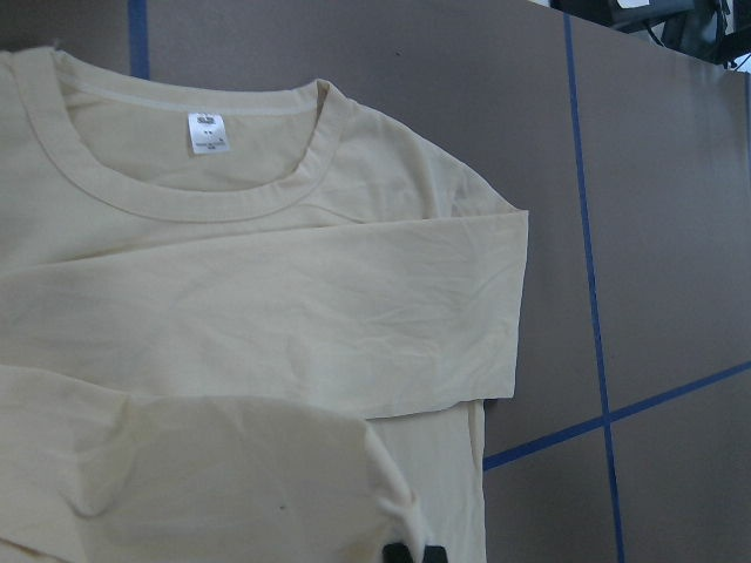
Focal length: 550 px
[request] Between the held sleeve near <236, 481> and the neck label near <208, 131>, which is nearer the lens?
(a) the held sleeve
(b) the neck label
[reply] a
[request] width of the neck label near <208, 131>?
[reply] 2.0 cm.
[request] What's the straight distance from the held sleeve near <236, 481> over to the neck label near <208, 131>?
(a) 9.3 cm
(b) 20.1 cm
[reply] b
